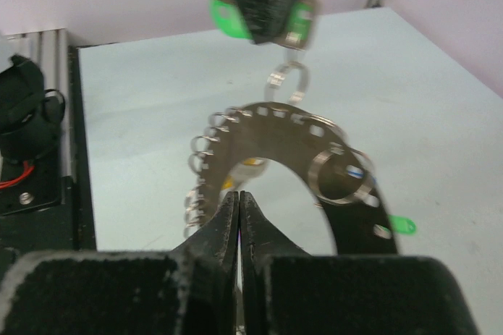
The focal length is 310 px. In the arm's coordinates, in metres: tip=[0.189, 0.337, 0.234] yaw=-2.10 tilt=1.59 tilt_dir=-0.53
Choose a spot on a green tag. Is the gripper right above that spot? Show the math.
Green tag: at (403, 226)
Where the gripper would land: (229, 317)
Gap right in the image: about 0.216 m
Gap up in the image: about 0.108 m
Image right, in the arm's axes = (cos(yaw), sin(yaw)) = (cos(-2.10), sin(-2.10)) = (-0.505, -0.863)
Image up, in the arm's axes = (-sin(yaw), cos(yaw)) = (0.863, -0.505)
Move = gap right * image right + gap up * image up = 0.216 * (-0.505, -0.863) + 0.108 * (0.863, -0.505) = (-0.016, -0.241) m
New position = tip + move = (0.189, 0.337) + (-0.016, -0.241) = (0.173, 0.096) m
Length of the move = sqrt((-0.016)^2 + (-0.241)^2) = 0.242 m
Lined up (within 0.02 m)? 0.242 >= 0.02, so no
